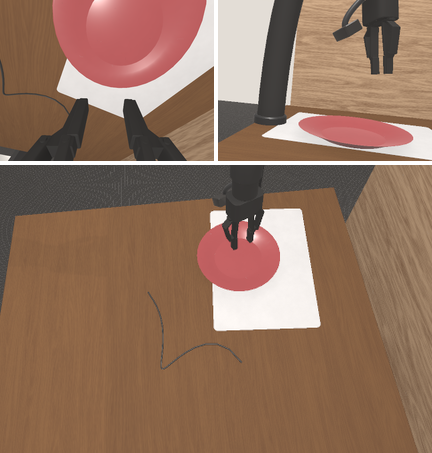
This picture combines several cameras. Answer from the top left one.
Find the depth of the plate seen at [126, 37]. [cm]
The range from the camera to the plate seen at [126, 37] is 22 cm.
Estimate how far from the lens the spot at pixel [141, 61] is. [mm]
The z-distance from the camera to the spot at pixel [141, 61] is 245 mm.
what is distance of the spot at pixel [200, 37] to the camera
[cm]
From the lens, the spot at pixel [200, 37] is about 21 cm away.
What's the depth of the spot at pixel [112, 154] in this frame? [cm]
The camera sees the spot at pixel [112, 154] at a depth of 63 cm.
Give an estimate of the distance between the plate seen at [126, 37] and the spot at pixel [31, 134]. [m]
Straight-line distance, the plate seen at [126, 37] to the spot at pixel [31, 134]: 0.64 m.
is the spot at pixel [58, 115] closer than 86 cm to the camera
yes
